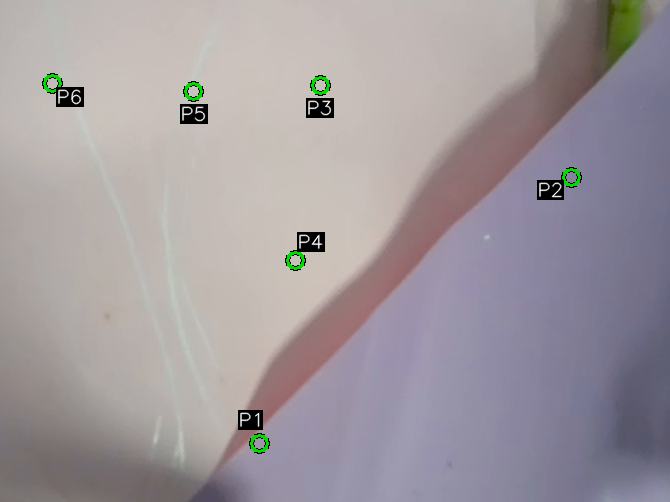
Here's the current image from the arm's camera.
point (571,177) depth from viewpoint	14.0cm.
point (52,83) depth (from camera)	7.2cm.
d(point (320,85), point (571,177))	6.4cm.
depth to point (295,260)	10.3cm.
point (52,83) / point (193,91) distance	2.1cm.
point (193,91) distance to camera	8.6cm.
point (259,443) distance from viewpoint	10.3cm.
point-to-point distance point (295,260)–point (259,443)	3.0cm.
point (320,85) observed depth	10.1cm.
